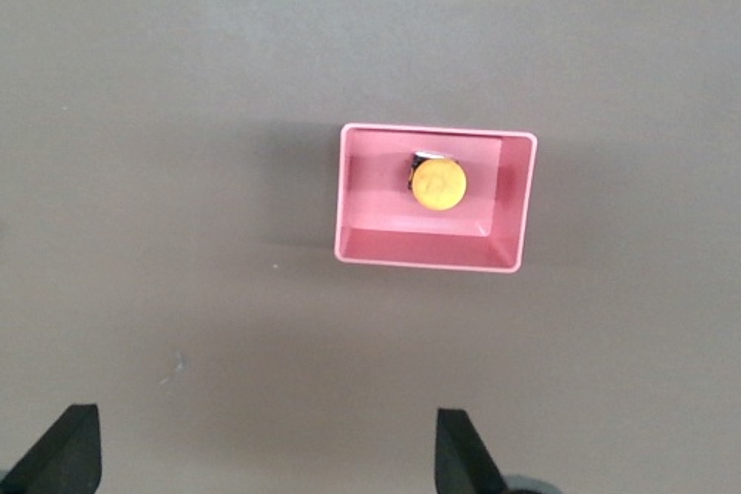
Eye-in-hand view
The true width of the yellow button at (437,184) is 0.039 meters.
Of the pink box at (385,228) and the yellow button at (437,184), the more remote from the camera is the pink box.
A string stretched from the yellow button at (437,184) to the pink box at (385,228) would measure 0.103 meters.
